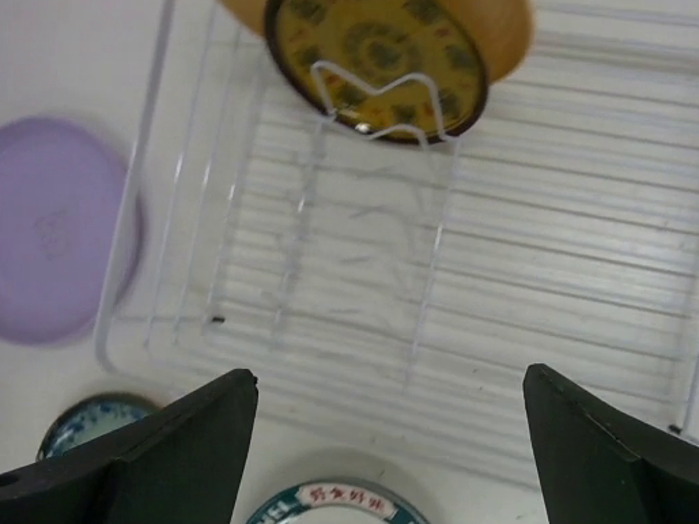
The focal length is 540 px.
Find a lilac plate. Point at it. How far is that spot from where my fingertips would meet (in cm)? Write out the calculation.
Where the fingertips would meet: at (389, 377), depth ≈ 14.9 cm
Lilac plate: at (46, 184), depth ≈ 48.2 cm
Ahead = object depth - fingertip depth = 48.2 - 14.9 = 33.3 cm
Right of the fingertips ≈ -32.2 cm
Down from the fingertips ≈ -13.1 cm
Straight-line distance = √(ahead² + right² + down²) = √(33.3² + (-32.2)² + (-13.1)²) = 48.1 cm
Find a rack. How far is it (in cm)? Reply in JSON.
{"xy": [597, 234], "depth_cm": 39.0}
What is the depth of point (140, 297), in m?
0.462
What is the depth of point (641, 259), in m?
0.384
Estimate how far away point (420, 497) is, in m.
0.412
